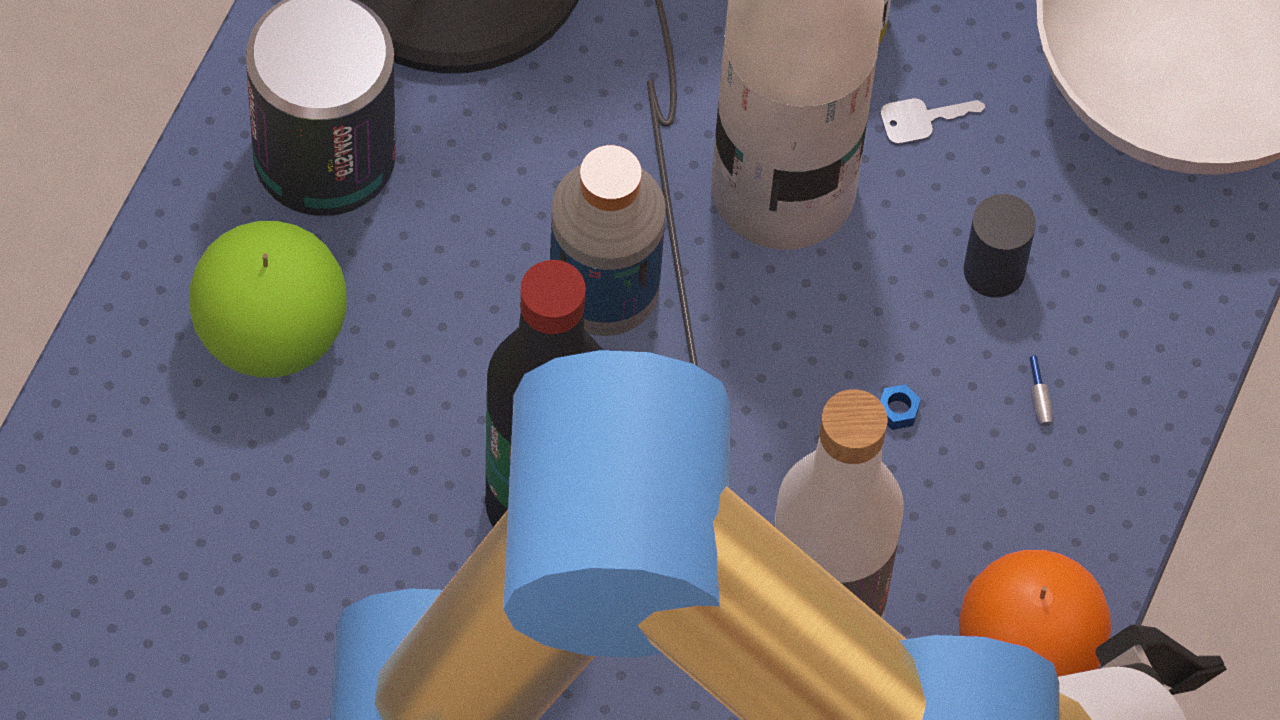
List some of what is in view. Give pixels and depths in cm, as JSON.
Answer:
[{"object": "cylinder", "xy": [999, 245], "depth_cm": 254.5}]

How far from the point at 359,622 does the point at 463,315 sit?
0.894ft

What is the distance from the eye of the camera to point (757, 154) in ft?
8.267

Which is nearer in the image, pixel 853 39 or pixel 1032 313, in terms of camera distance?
pixel 853 39

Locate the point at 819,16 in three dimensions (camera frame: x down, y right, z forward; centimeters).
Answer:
(-16.5, 8.6, 241.4)

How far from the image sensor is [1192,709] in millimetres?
3498

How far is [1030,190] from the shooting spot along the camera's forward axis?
2.620m

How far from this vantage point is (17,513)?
2518mm

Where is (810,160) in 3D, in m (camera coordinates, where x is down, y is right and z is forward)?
(-0.100, 0.085, 2.516)

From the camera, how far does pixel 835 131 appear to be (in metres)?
2.498

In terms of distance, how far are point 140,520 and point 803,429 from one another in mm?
338

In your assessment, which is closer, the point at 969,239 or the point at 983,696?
the point at 983,696

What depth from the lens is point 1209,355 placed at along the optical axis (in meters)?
2.580

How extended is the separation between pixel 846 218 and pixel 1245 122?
0.718 ft

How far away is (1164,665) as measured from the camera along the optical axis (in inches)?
90.90

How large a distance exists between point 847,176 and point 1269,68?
0.253 m

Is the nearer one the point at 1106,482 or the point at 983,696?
the point at 983,696

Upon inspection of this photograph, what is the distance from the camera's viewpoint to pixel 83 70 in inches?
145.61
